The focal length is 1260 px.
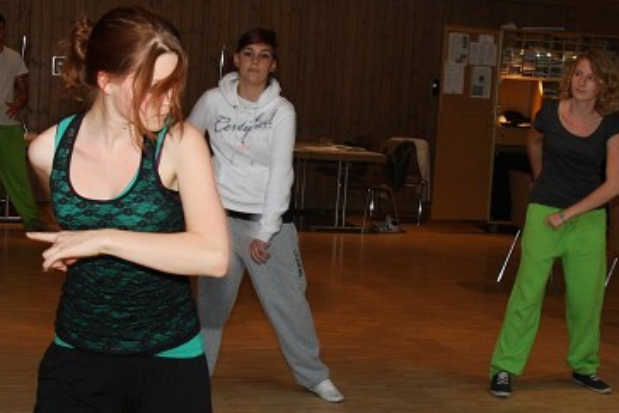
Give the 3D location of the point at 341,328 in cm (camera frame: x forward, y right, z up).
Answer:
(769, 20, -75)

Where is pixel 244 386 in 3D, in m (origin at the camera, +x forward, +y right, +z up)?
(6.08, -0.32, -0.88)

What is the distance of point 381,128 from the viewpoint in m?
15.3

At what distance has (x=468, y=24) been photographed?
50.7ft

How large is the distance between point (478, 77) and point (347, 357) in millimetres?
8525

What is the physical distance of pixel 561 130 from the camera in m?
6.02

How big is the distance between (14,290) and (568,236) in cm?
395

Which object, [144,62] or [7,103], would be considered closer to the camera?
[144,62]

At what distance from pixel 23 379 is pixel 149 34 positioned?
12.0 feet

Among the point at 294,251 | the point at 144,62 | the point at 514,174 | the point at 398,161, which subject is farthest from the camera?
the point at 398,161

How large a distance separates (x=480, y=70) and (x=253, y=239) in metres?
10.1

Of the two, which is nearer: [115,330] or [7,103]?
[115,330]

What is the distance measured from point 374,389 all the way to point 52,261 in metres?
3.94

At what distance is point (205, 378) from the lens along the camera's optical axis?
2.73m

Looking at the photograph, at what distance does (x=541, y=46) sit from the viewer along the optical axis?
15.6 metres

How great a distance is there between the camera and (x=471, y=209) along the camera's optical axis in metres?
14.8

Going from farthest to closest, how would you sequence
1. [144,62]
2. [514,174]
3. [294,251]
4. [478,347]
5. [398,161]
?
1. [398,161]
2. [514,174]
3. [478,347]
4. [294,251]
5. [144,62]

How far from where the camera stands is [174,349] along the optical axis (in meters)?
2.69

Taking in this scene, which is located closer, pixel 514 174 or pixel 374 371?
pixel 374 371

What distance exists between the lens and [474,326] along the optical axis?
26.3 feet

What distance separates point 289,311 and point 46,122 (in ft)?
29.8

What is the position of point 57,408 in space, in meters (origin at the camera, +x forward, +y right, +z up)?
(2.64, -0.54, -0.43)

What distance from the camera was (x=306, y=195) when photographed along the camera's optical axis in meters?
14.9
